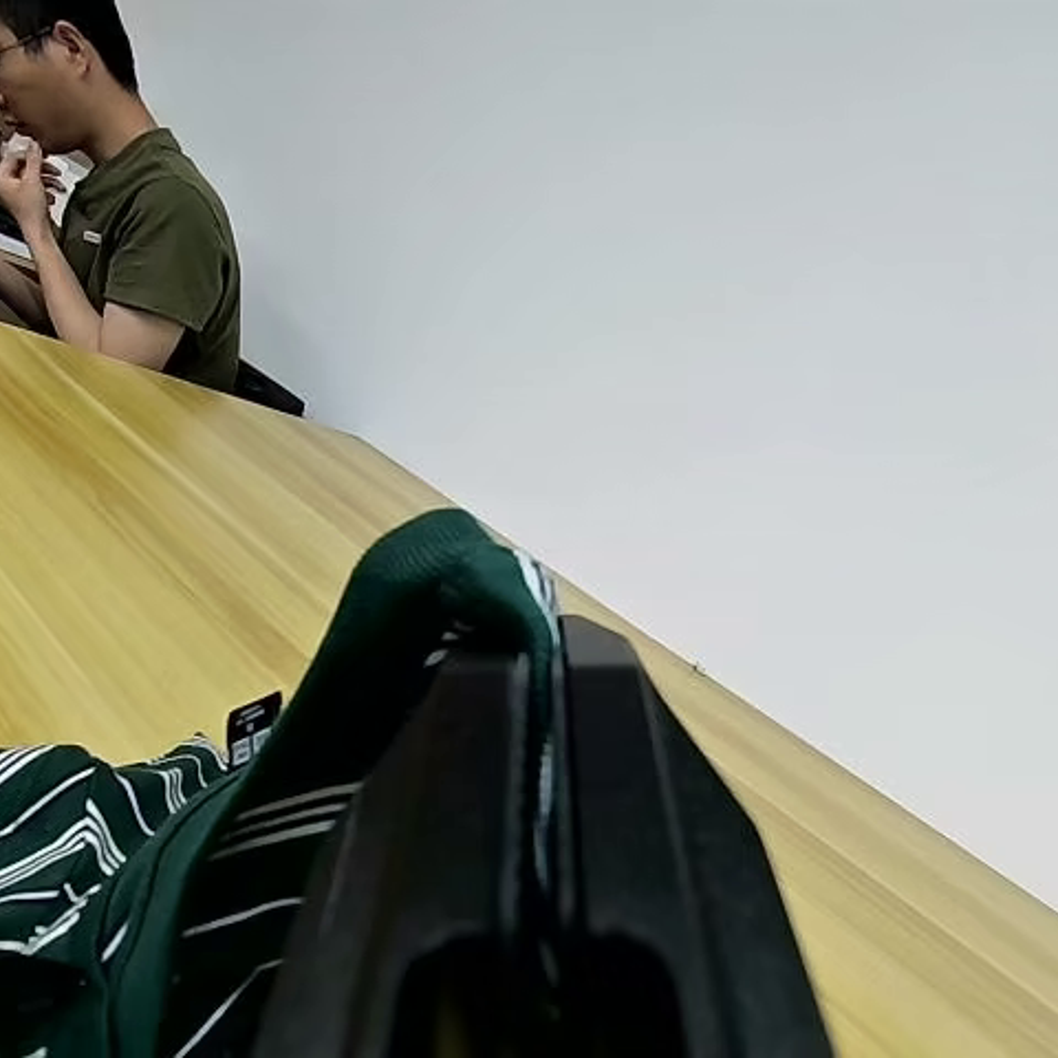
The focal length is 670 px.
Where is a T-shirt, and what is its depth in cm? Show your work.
Pixel: (146, 232)
Opposite edges: (123, 306), (230, 231)
Size in pixels = sqrt((230 - 123)**2 + (306 - 231)**2) = 131 px
Actual size ~ 17.2 cm
Distance from the camera = focal length * actual size / size in pixels = 670 * 17.2 / 131 = 88.0 cm
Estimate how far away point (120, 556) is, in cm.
42.9
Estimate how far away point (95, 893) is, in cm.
19.8
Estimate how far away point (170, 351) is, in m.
0.902
